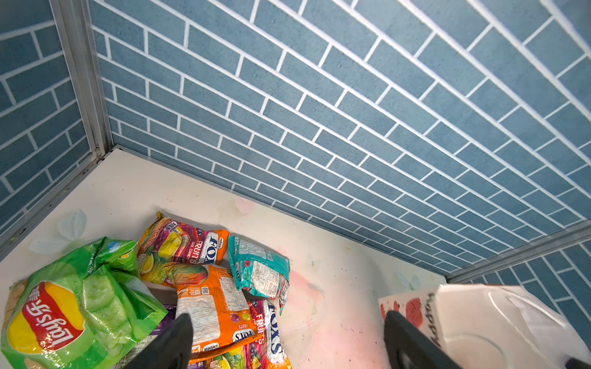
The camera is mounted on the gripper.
Quick one: tapping the teal packet @ (259, 268) to move it nearer the large glossy green chip packet @ (83, 309). right or left side, as seen in the image?
right
If the aim is to nudge the teal packet @ (259, 268) so it ends up nearer the large glossy green chip packet @ (83, 309), should the gripper contact the teal packet @ (259, 268) on its right or left side from the camera's perspective?
right
If a grayscale depth render shows close things white and distant things black, which would be blacker, the teal packet @ (259, 268) or the large glossy green chip packet @ (83, 309)?
the teal packet
